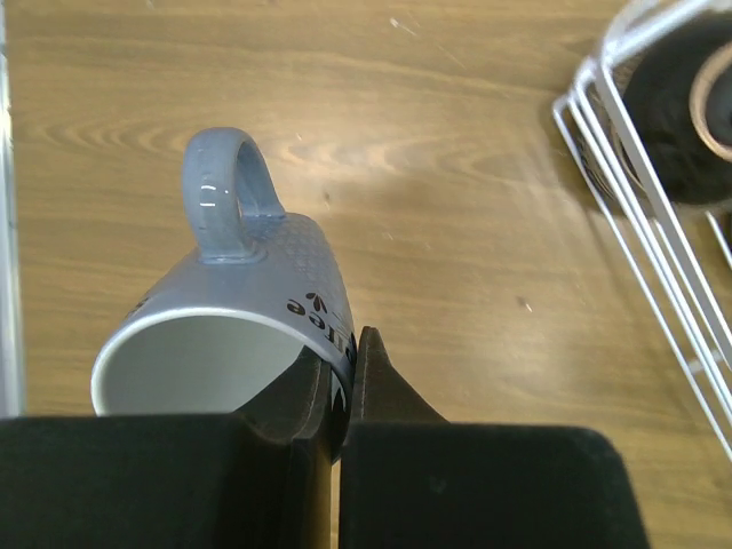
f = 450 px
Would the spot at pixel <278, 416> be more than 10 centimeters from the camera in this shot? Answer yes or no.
no

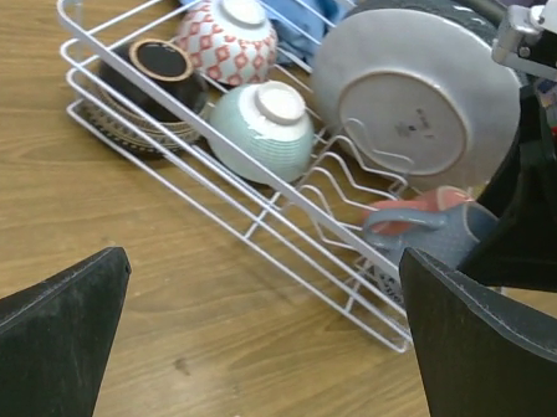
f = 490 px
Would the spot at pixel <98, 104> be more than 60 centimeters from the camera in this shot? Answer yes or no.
no

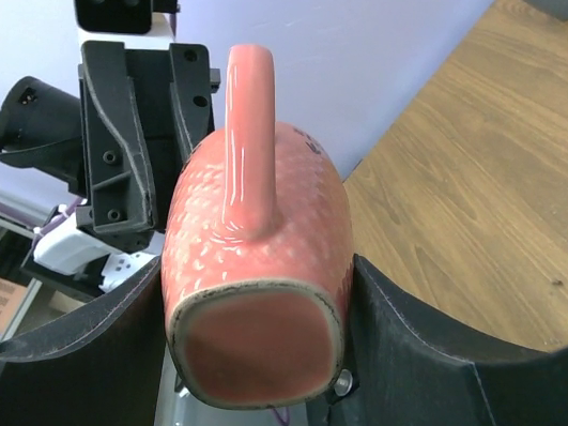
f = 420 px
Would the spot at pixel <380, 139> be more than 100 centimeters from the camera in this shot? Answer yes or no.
no

